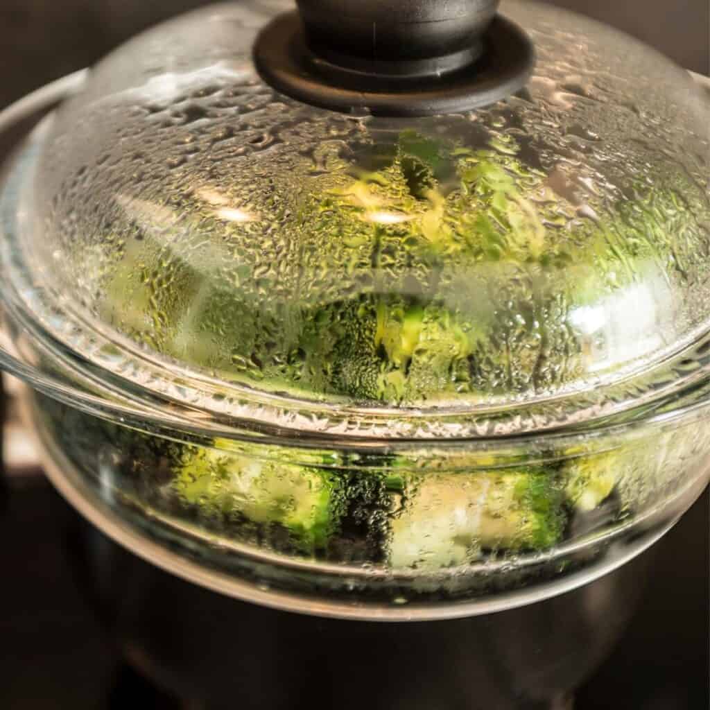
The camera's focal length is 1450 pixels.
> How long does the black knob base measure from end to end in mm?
~71 mm.
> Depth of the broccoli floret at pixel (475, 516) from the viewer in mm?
~363 mm.
